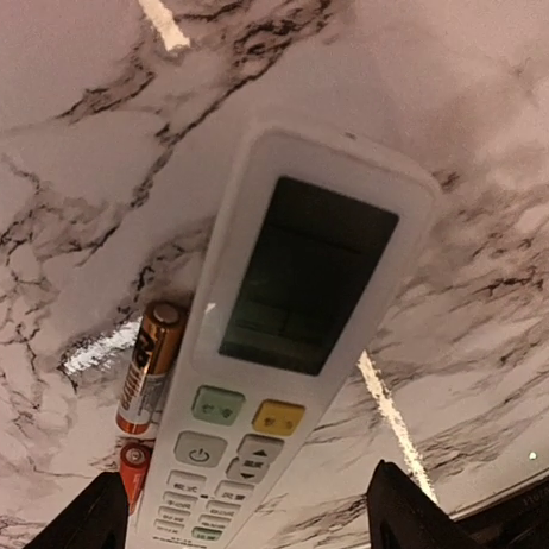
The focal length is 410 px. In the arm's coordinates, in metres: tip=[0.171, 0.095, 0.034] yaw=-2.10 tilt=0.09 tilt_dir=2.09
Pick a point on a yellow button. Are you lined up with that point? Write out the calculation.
Yellow button: at (278, 418)
Where the gripper would land: (248, 469)
Offset right in the picture ~ 0.007 m
Offset up in the picture ~ 0.020 m
Picture right, in the arm's axes = (cos(yaw), sin(yaw)) = (cos(-2.10), sin(-2.10)) = (-0.505, -0.863)
Picture up, in the arm's axes = (-sin(yaw), cos(yaw)) = (0.863, -0.505)
Move = offset right * picture right + offset up * picture up = 0.007 * (-0.505, -0.863) + 0.020 * (0.863, -0.505) = (0.014, -0.016) m
New position = tip + move = (0.171, 0.095) + (0.014, -0.016) = (0.185, 0.079) m
Length of the move = sqrt(0.014**2 + (-0.016)**2) = 0.021 m
Lined up (within 0.02 m)? 0.021 >= 0.02, so no
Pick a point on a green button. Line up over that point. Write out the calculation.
Green button: at (215, 406)
Where the gripper would land: (248, 469)
Offset right in the picture ~ -0.007 m
Offset up in the picture ~ 0.025 m
Picture right, in the arm's axes = (cos(yaw), sin(yaw)) = (cos(-2.10), sin(-2.10)) = (-0.505, -0.863)
Picture up, in the arm's axes = (-sin(yaw), cos(yaw)) = (0.863, -0.505)
Move = offset right * picture right + offset up * picture up = -0.007 * (-0.505, -0.863) + 0.025 * (0.863, -0.505) = (0.025, -0.007) m
New position = tip + move = (0.171, 0.095) + (0.025, -0.007) = (0.196, 0.088) m
Length of the move = sqrt(0.025**2 + (-0.007)**2) = 0.026 m
Lined up already (within 0.02 m)? 0.026 >= 0.02, so no
